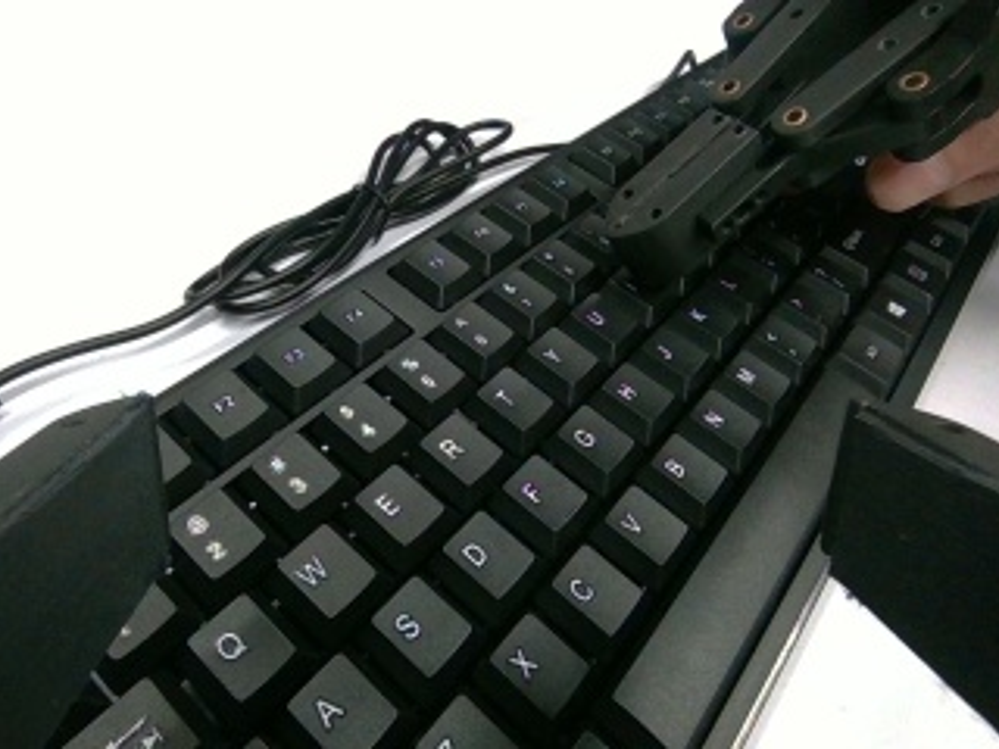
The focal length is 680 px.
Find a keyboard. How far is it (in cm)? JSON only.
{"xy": [501, 460], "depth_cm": 14.4}
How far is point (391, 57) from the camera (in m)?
0.30
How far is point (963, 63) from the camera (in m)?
0.14
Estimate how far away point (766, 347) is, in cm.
17.7
